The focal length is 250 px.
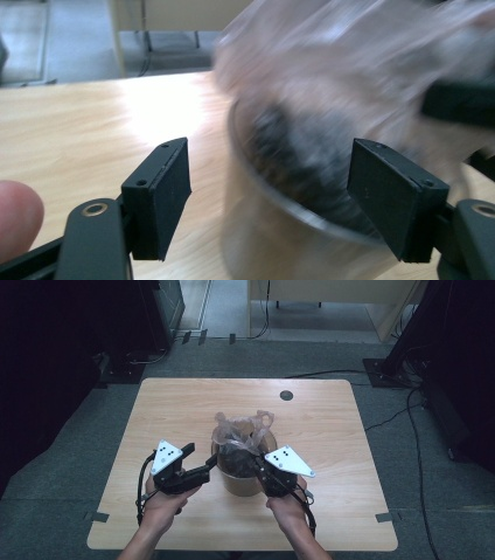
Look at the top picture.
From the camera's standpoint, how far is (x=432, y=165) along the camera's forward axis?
149 millimetres

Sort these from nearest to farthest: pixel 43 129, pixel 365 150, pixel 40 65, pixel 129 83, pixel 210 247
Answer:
pixel 365 150 → pixel 210 247 → pixel 43 129 → pixel 129 83 → pixel 40 65

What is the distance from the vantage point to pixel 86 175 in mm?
301

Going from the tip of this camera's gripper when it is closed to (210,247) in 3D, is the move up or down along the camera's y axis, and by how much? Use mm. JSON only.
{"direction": "down", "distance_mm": 104}

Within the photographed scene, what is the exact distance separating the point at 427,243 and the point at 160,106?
16.37 inches

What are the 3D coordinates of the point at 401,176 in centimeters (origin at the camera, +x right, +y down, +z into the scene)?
(4.5, 1.1, 7.4)

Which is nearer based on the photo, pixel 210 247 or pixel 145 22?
pixel 210 247

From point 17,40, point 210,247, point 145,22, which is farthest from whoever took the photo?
point 17,40

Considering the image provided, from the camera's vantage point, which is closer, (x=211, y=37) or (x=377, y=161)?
(x=377, y=161)

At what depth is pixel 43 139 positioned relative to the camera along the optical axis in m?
0.33

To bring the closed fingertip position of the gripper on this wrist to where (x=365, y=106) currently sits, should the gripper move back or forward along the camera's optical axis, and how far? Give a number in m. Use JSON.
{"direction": "forward", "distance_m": 0.034}

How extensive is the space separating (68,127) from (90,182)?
114 mm

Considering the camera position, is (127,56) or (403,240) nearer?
(403,240)

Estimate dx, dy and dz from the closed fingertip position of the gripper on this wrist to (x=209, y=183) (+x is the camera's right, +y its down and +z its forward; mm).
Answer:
(-58, 48, 210)

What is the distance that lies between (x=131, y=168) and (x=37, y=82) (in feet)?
5.07

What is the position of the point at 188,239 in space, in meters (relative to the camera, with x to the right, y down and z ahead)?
(-0.062, 0.104, 0.264)

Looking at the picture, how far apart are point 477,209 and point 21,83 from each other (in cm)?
188.2

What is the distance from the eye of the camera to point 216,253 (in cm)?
25.8

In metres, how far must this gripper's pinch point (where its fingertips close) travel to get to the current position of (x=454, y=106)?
0.10

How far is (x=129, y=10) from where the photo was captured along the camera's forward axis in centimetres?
134.6

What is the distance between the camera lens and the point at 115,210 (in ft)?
0.21

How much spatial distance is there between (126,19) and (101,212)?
159.7 cm

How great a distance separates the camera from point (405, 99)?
0.14 m

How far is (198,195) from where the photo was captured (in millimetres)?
307

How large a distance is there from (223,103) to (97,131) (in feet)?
0.69

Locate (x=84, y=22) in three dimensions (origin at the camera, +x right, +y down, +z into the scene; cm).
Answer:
(-138.4, -99.9, 213.3)

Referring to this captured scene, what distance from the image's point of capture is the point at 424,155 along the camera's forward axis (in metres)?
0.15
